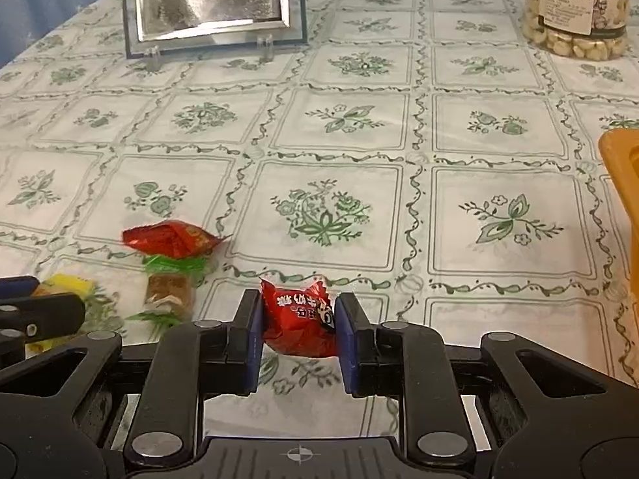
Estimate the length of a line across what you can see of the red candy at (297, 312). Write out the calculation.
Real size ≈ 1.9 cm
Edge pixels: (296, 289), (300, 356)
Size in pixels = √((300 − 296)² + (356 − 289)²) = 67 px
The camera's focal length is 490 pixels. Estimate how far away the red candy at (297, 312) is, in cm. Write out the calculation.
Distance from the camera = focal length × real size ÷ size in pixels = 490 × 1.9 ÷ 67 = 13.9 cm
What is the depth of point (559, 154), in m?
0.262
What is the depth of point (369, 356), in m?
0.095
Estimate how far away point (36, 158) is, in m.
0.335
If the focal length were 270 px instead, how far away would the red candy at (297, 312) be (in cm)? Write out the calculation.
Distance from the camera = focal length × real size ÷ size in pixels = 270 × 1.9 ÷ 67 = 7.7 cm
